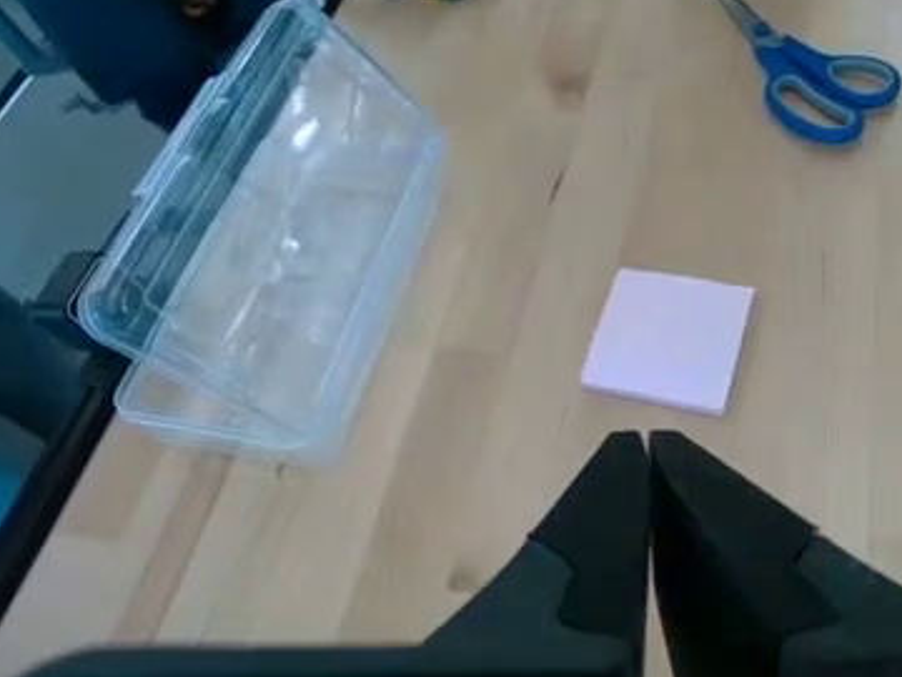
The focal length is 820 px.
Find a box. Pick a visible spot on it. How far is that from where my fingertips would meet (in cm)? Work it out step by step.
Where the fingertips would meet: at (656, 476), depth ~ 10.9 cm
Box: at (264, 234), depth ~ 41.1 cm
Forward = object depth - fingertip depth = 41.1 - 10.9 = 30.2 cm
Right of the fingertips ~ -16.8 cm
Down from the fingertips ~ -7.0 cm
Straight-line distance = sqrt(forward**2 + right**2 + down**2) = sqrt(30.2**2 + (-16.8)**2 + (-7.0)**2) = 35.3 cm
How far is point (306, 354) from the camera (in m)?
0.46
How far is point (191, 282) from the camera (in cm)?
37.0
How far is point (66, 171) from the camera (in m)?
1.96
